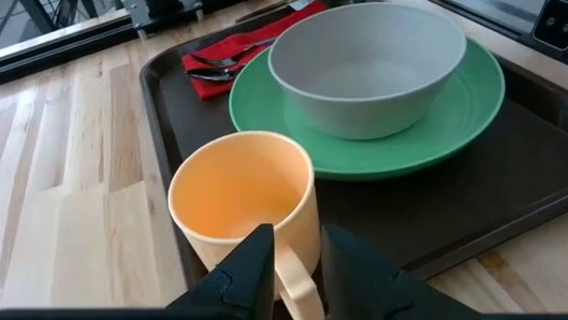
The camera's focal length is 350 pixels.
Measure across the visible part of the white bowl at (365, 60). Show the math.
Actual size ≈ 16.4 cm
Edge pixels: (295, 103), (455, 24)
Apparent size = √((455 - 295)² + (103 - 24)²) = 178 px
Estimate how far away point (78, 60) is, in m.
0.606
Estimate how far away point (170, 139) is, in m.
0.386
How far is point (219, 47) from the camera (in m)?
0.503
